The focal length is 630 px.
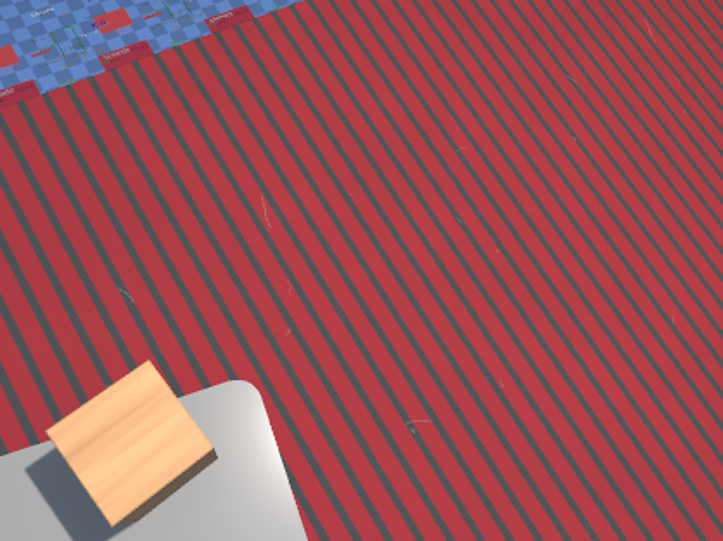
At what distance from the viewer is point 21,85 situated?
114.0cm

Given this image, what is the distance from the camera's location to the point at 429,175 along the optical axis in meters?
0.447

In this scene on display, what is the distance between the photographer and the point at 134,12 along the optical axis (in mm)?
1235

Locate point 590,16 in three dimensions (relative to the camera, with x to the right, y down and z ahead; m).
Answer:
(0.191, -0.212, 0.528)

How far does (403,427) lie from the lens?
0.384m

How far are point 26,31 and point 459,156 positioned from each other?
1060mm

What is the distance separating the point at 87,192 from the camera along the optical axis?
396 millimetres

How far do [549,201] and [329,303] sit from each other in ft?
0.593

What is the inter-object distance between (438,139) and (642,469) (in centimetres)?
26.0

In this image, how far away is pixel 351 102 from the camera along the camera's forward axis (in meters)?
0.455

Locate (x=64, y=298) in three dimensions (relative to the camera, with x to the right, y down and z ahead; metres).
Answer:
(-0.174, 0.016, 0.372)

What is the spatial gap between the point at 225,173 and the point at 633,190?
0.300 meters

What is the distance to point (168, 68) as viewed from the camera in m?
0.437

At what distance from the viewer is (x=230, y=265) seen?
15.65 inches

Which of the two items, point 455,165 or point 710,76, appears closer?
point 455,165

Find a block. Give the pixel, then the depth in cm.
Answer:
[132, 446], 27.7 cm
